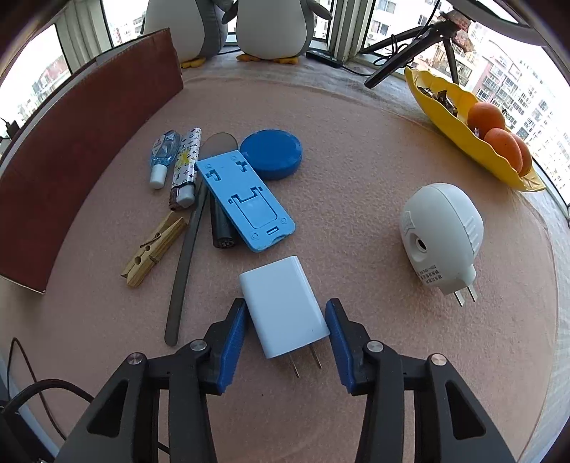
the desk @ (392, 320) to the clothespin @ (155, 248) dist (centimeters): 16.2
less depth (the clothespin @ (155, 248) vs the blue round tin @ (271, 153)): clothespin
the blue phone stand @ (246, 199) camera range (centimeters): 13.7
the nail file @ (187, 260) distance from lens (centimeters): 13.3
the white charger @ (283, 308) depth estimate (centimeters): 10.7
far object pixel (236, 396) vs the lighter @ (187, 167): lighter @ (187, 167)
front-most of the desk @ (392, 320), pixel (341, 339): pixel (341, 339)
measured depth of pixel (202, 86) (centimeters): 22.3
